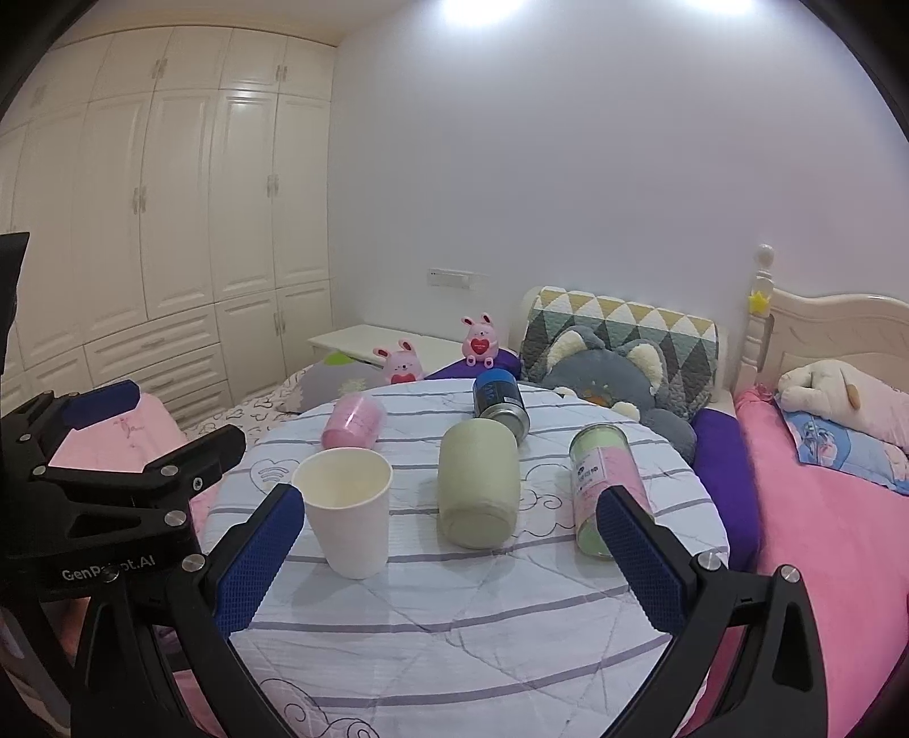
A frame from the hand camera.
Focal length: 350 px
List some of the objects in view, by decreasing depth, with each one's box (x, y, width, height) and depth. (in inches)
- pink rabbit toy: [462, 313, 37, 55]; 41.9 in
- triangle patterned cushion: [520, 287, 199, 134]; 34.7 in
- gray plush toy: [528, 326, 169, 138]; 34.5 in
- pink rabbit toy: [374, 339, 51, 45]; 31.9 in
- black and blue can: [474, 368, 56, 77]; 16.3 in
- pink cup: [322, 393, 64, 56]; 14.8 in
- pink and green can: [569, 423, 83, 137]; 11.4 in
- white paper cup: [291, 447, 102, 133]; 10.4 in

